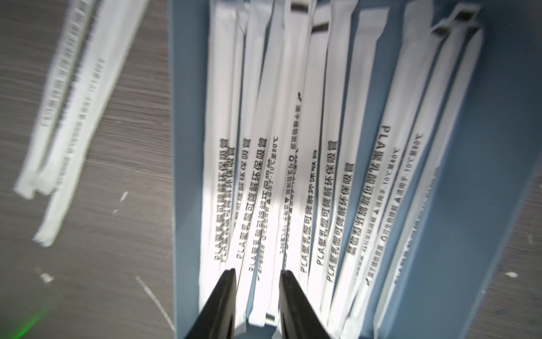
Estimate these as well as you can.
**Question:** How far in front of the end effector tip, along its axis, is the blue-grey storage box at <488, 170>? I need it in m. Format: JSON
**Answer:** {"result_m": 0.038}

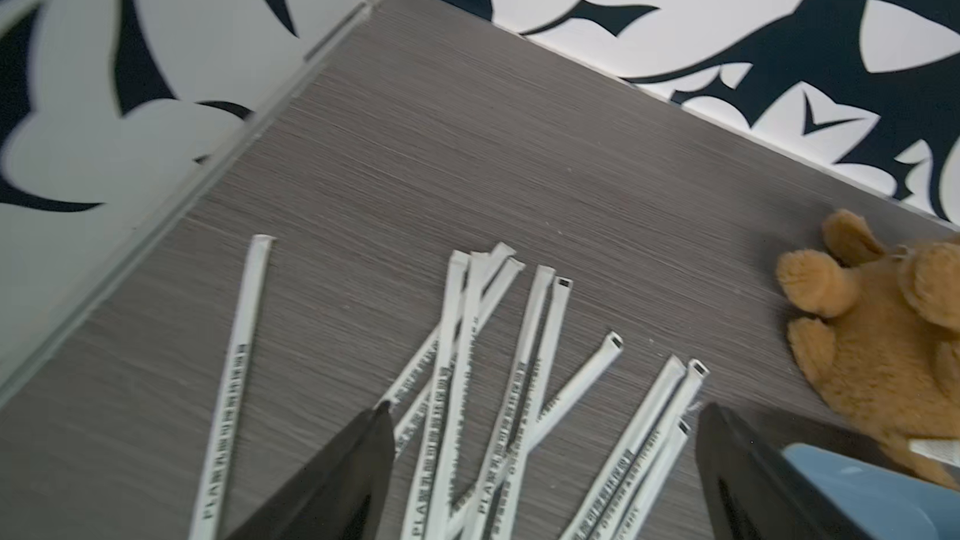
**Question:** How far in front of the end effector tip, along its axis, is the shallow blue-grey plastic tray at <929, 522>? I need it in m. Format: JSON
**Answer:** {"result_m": 0.104}

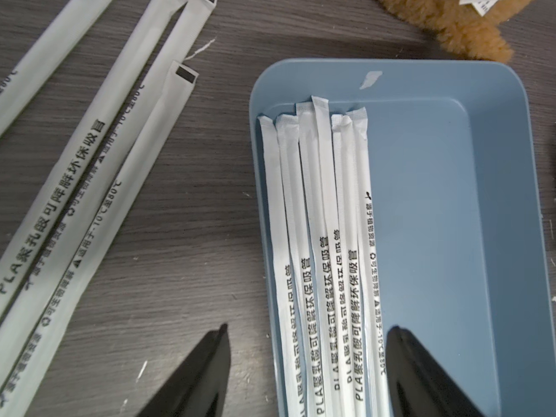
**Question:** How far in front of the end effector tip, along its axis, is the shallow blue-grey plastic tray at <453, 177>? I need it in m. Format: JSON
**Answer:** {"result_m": 0.132}

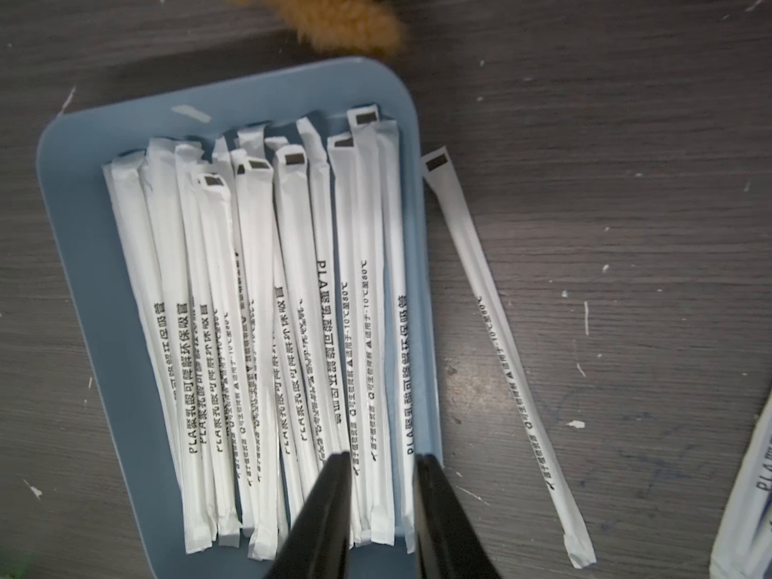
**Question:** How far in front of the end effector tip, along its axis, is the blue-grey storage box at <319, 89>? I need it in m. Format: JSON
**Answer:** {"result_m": 0.103}

